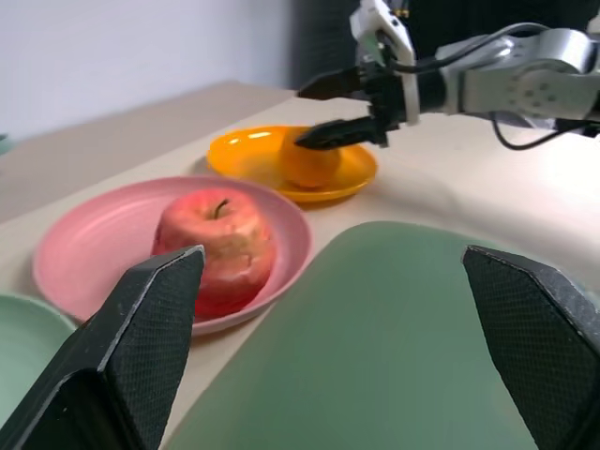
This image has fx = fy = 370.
Which object lies further away from the lens, the surface at [347, 90] or the surface at [488, 293]?
The surface at [347, 90]
Find the distance between the surface at [472, 69] and the camera. I need it in centimetres. No need to be exact. Spell it out.
Thirty-two centimetres
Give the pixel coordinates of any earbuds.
No earbuds visible
How far away does the round orange fruit near [309, 162] sit from the point where this was shot (centimetres)? No need to be exact. Spell it out.
Thirty-nine centimetres
